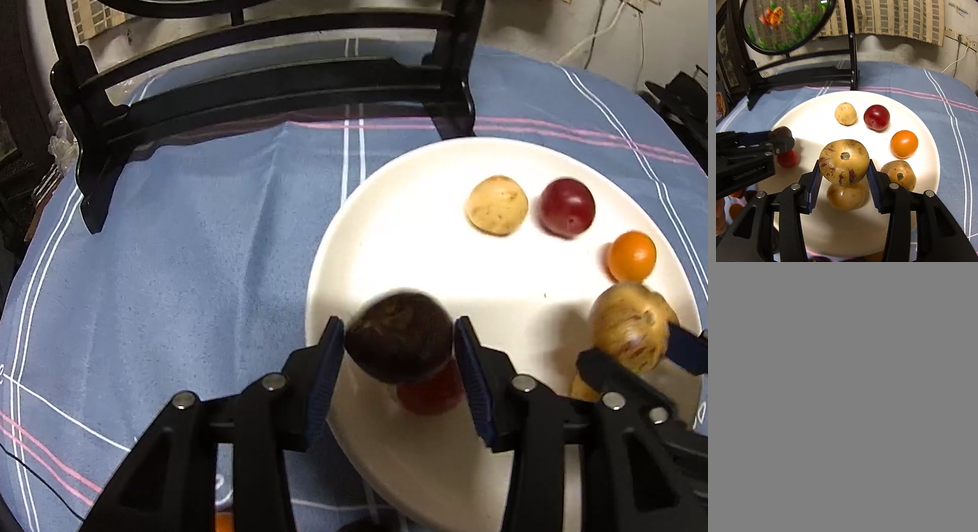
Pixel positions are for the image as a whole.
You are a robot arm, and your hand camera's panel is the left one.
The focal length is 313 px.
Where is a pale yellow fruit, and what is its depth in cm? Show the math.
Pixel: (497, 205)
Edge pixels: (474, 187), (520, 225)
Apparent size = sqrt((520 - 474)^2 + (225 - 187)^2) = 60 px
Physical size ≈ 3.7 cm
Distance = focal length * physical size / apparent size = 313 * 3.7 / 60 = 19.3 cm
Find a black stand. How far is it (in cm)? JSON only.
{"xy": [276, 90], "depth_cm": 21.8}
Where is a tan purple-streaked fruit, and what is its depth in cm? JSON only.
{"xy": [627, 327], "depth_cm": 10.7}
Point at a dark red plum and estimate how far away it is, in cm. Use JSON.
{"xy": [567, 206], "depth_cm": 17.7}
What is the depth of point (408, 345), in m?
0.104
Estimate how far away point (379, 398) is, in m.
0.131
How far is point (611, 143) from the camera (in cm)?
26.8
